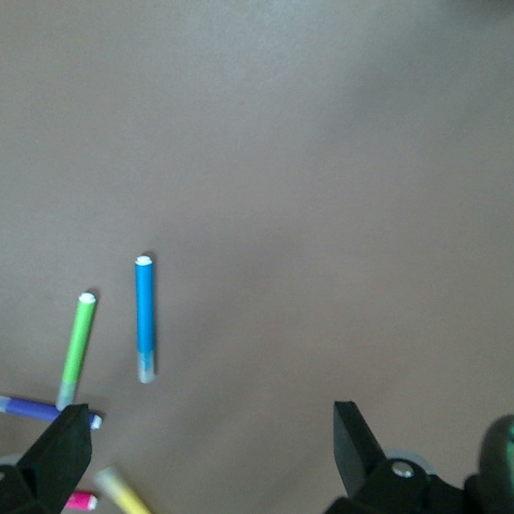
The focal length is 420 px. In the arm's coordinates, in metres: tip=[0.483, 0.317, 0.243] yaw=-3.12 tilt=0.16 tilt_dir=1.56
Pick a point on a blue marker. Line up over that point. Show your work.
Blue marker: at (145, 267)
Spot straight below the gripper: (226, 252)
Gap right in the image ≈ -0.076 m
Gap up in the image ≈ -0.009 m
Image right, in the arm's axes = (cos(yaw), sin(yaw)) = (cos(-3.12), sin(-3.12)) = (-1.000, -0.022)
Image up, in the arm's axes = (-sin(yaw), cos(yaw)) = (0.022, -1.000)
Move = gap right · image right + gap up · image up = -0.076 · (-1.000, -0.022) + (-0.009) · (0.022, -1.000) = (0.076, 0.011) m
Target = tip + move = (0.483, 0.317) + (0.076, 0.011) = (0.559, 0.328) m
Distance to move = √(0.076² + 0.011²) = 0.077 m
Lined up to begin with (within 0.02 m)? 0.077 ≥ 0.02, so no
